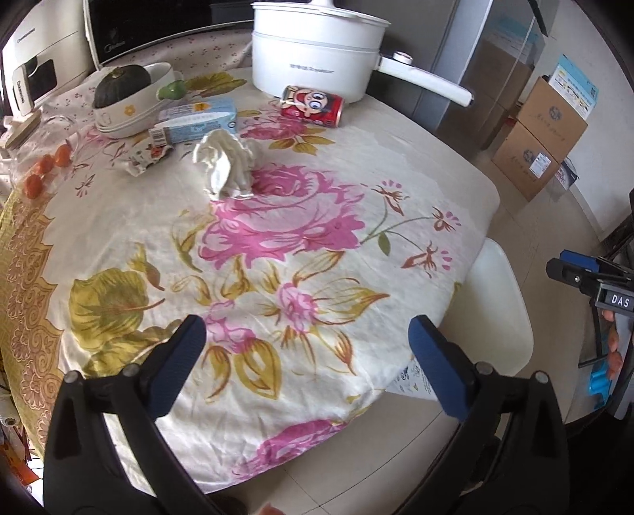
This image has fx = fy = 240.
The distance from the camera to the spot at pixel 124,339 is 15 centimetres.
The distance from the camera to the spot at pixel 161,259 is 20 centimetres.
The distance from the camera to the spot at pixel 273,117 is 33 centimetres.
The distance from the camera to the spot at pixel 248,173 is 23 centimetres.
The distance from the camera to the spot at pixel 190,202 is 23 centimetres.
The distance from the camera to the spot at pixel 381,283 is 21 centimetres.
